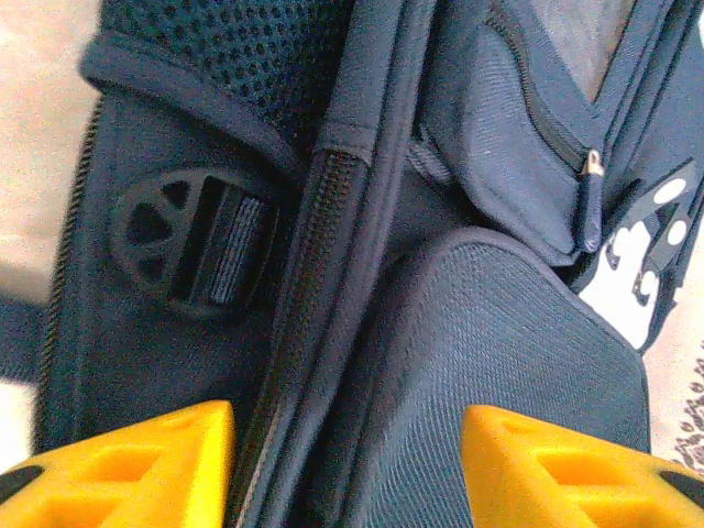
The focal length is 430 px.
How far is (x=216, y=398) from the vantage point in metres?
0.103

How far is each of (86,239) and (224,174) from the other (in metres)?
0.031

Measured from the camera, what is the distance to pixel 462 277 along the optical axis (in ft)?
0.378

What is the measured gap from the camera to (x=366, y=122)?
0.293 feet

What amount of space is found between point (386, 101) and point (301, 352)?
55mm

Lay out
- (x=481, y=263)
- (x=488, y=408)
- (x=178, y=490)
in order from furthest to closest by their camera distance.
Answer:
(x=481, y=263) → (x=488, y=408) → (x=178, y=490)

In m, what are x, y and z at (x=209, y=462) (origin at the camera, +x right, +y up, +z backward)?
(-0.025, -0.036, -0.078)

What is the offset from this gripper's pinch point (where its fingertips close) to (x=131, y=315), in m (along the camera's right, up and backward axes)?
(-0.048, 0.024, -0.001)

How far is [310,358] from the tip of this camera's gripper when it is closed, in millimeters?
19

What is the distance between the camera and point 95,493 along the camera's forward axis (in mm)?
59

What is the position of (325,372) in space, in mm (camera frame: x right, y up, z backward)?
(-4, -21, -88)

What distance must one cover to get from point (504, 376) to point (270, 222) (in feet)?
0.283

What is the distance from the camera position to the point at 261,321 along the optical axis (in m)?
0.110

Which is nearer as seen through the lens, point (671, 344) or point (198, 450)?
point (198, 450)

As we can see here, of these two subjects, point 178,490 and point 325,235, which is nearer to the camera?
point 178,490

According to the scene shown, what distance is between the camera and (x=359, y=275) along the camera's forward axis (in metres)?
0.089

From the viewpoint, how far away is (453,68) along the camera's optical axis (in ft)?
0.366

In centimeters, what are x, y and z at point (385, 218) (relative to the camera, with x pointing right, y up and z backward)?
(0.8, 1.0, -9.0)

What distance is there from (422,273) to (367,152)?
0.034m

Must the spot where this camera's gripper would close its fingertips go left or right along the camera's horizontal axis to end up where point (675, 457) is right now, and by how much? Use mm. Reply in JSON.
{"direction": "right", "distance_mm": 452}

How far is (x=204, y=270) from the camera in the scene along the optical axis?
0.320 feet

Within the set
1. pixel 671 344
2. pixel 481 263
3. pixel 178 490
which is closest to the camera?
pixel 178 490

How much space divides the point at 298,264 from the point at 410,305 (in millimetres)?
31

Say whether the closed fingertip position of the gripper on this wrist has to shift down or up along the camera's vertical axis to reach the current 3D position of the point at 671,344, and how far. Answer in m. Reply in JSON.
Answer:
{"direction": "down", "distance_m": 0.068}

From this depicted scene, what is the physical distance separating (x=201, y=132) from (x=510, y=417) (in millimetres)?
87

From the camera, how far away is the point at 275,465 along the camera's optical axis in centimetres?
8.8
